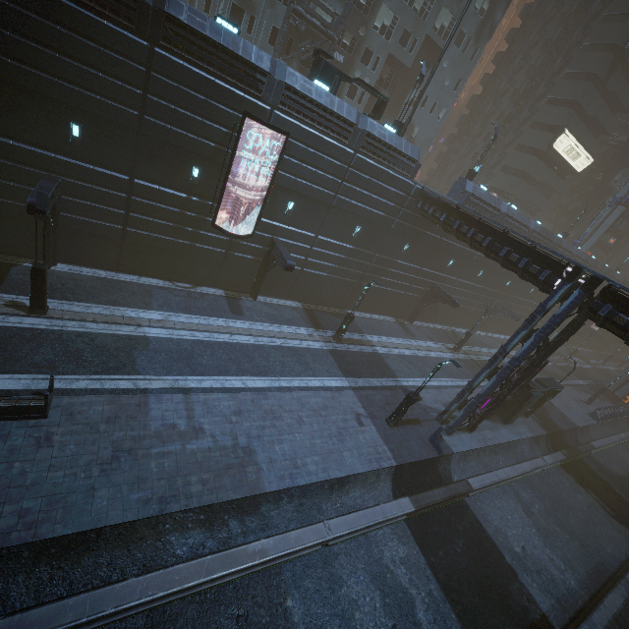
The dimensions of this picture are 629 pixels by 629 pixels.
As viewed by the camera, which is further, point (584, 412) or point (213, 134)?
point (584, 412)

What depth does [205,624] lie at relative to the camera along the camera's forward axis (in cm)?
939

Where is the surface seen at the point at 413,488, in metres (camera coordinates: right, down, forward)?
(5.26, 9.28, 16.73)

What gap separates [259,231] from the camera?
70.5 ft

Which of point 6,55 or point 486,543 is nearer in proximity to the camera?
point 6,55

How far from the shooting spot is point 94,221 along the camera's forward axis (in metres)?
17.2

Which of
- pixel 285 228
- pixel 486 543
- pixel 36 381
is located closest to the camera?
pixel 36 381

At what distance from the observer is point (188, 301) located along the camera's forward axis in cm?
2016

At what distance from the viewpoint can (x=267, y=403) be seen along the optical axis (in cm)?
1600

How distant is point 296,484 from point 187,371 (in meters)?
7.38

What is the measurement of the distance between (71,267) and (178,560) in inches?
641

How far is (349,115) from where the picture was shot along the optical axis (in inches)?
768

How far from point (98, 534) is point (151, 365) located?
7.02 m

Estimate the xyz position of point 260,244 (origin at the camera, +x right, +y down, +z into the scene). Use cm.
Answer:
(-374, -490, 2194)

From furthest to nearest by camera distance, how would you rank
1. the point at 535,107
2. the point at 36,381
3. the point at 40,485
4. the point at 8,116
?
the point at 535,107 > the point at 8,116 > the point at 36,381 > the point at 40,485

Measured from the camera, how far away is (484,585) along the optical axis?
14.2 meters

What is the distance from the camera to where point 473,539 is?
52.3ft

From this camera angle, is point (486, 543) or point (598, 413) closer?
point (486, 543)

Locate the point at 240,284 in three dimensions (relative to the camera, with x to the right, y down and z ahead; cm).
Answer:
(-554, -224, 2348)

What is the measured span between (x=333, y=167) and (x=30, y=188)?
16.3 m

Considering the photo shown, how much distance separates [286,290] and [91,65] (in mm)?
16531

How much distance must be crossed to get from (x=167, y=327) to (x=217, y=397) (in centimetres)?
536

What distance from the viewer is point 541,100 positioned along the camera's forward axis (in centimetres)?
4281
